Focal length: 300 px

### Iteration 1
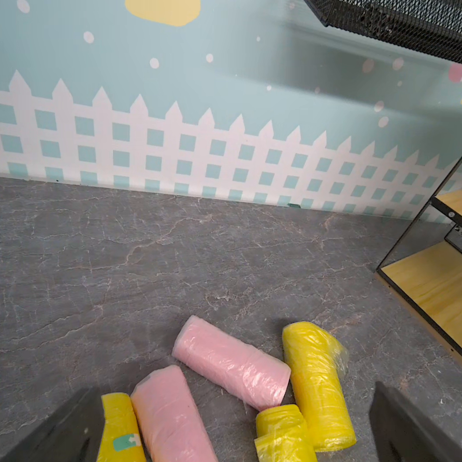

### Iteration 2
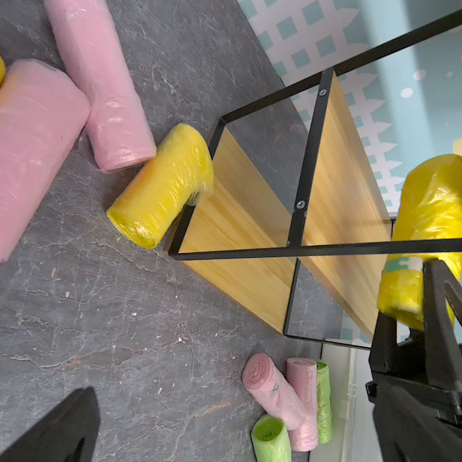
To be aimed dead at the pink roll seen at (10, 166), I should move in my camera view up.
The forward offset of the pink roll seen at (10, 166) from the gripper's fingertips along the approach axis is 0.132 metres.
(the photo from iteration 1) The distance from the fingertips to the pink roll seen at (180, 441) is 0.213 metres.
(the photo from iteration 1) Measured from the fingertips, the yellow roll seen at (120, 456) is 0.219 metres away.
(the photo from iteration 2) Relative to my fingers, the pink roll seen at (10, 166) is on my left.
